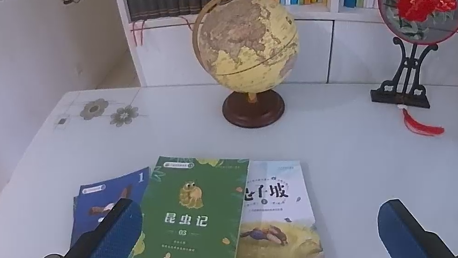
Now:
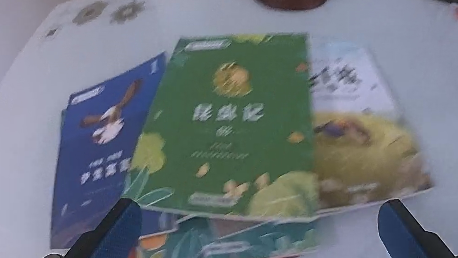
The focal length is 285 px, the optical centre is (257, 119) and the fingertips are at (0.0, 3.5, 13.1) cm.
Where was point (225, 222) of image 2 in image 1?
out of view
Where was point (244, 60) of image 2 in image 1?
[201, 181]
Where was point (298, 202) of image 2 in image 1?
out of view
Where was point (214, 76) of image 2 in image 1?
[180, 192]
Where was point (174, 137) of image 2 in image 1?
[151, 232]
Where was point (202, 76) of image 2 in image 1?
[172, 190]
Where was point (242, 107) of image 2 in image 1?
[194, 217]
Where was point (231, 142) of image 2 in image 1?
[185, 240]
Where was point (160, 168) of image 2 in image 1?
[142, 252]
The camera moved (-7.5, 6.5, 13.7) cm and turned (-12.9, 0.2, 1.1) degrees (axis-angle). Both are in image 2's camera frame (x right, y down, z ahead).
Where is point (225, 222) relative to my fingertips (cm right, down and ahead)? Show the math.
Same point in image 1: out of view, so can't triangulate
Estimated depth ≈ 23.0 cm
Right of the camera ≈ -2.7 cm
Down from the camera ≈ 8.8 cm
Offset = (right, down, depth) - fingertips = (-2.7, 8.8, 23.0) - (0.0, 3.5, 13.1) = (-2.7, 5.3, 9.9) cm
Between the fingers? no
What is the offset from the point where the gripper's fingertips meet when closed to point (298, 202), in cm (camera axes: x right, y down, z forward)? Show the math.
Same point in image 1: out of view, so can't triangulate
Estimated depth ≈ 21.1 cm
Right of the camera ≈ 3.1 cm
Down from the camera ≈ 6.4 cm
Offset = (right, down, depth) - fingertips = (3.1, 6.4, 21.1) - (0.0, 3.5, 13.1) = (3.1, 2.9, 8.0) cm
Between the fingers? no
